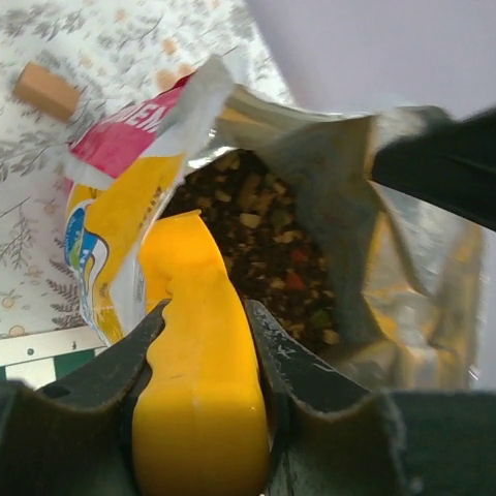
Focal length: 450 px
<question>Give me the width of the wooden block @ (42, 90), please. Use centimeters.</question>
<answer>around 3.4 centimeters</answer>
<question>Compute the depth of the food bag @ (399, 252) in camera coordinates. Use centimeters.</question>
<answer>around 24.8 centimeters</answer>
